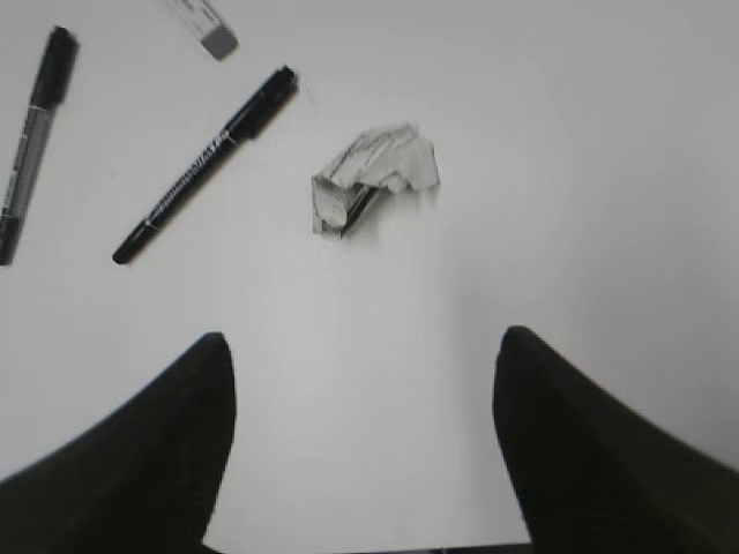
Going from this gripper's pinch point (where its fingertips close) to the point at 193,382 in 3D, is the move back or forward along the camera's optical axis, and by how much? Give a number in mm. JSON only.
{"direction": "back", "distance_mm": 25}

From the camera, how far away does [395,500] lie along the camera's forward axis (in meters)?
0.275

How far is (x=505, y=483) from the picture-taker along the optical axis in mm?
269

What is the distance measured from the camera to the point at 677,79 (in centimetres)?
28.4

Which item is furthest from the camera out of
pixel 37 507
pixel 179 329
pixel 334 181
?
pixel 179 329

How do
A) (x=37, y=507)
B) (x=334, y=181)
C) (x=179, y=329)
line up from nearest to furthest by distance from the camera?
(x=37, y=507) < (x=334, y=181) < (x=179, y=329)

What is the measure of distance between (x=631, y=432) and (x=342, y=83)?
0.854ft

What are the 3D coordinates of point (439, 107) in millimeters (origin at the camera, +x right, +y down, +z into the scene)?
(36, -78, 297)

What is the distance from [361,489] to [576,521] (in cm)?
21.3

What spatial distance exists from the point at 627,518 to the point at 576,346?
217mm

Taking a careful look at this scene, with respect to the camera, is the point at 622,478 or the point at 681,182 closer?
the point at 622,478

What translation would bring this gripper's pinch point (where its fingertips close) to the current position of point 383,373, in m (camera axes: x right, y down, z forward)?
(0.007, 0.033, 0.161)

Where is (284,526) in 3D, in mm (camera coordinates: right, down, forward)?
(-43, 133, 281)

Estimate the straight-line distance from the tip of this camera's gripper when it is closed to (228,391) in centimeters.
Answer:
2.9

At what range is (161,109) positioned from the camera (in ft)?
1.041

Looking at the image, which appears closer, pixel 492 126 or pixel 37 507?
pixel 37 507

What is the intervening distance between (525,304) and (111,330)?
0.708ft

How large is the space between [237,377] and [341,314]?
6.3 centimetres

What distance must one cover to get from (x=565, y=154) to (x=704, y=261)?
0.269 feet

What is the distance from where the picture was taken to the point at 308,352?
0.288 m

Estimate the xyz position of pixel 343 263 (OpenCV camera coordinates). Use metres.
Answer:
(-0.014, 0.004, 0.291)

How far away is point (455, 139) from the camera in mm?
293

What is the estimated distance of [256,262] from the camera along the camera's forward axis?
29.8 cm

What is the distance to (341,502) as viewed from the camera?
0.278 m

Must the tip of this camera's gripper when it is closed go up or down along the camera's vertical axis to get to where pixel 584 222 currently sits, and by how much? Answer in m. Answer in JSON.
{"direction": "up", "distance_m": 0.042}

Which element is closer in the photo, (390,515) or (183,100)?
(390,515)

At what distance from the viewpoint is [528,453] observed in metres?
0.102
